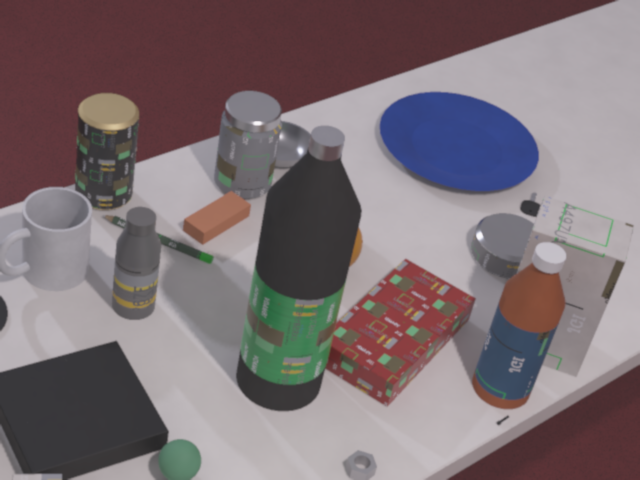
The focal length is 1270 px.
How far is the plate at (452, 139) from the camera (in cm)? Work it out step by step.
Physical span ≈ 20.9 cm
Edge pixels: (380, 123), (538, 158)
Span in the image = √((538 − 380)² + (158 − 123)²) = 162 px
Distance = focal length × physical span / span in the image = 1270 × 20.9 / 162 = 163.8 cm
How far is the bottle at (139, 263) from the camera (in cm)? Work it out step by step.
Physical span ≈ 4.4 cm
Edge pixels: (115, 261), (159, 265)
Span in the image = √((159 − 115)² + (265 − 261)²) = 44 px
Distance = focal length × physical span / span in the image = 1270 × 4.4 / 44 = 127.0 cm
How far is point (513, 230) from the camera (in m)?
1.49
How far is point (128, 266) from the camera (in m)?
1.28
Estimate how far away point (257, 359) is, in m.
1.24
